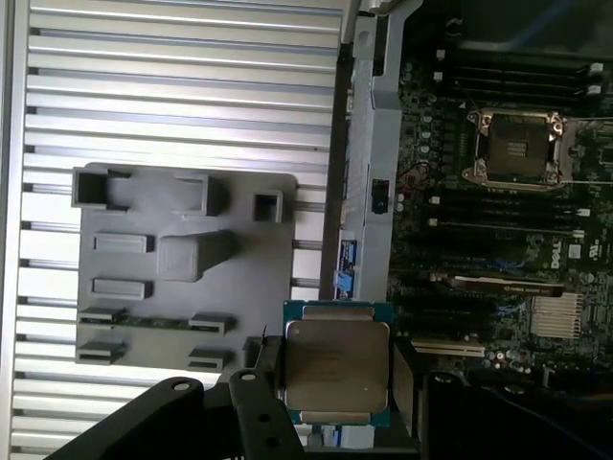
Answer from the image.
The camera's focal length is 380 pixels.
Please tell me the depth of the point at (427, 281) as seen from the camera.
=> It's about 37.2 cm away.
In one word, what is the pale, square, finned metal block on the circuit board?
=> Heatsink
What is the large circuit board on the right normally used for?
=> It connects a computer's parts so that they can work together.
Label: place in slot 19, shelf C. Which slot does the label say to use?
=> The label says to use slot 19.
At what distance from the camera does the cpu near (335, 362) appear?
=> Close to 15.6 cm.
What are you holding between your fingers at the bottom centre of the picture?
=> You are holding a computer processor.
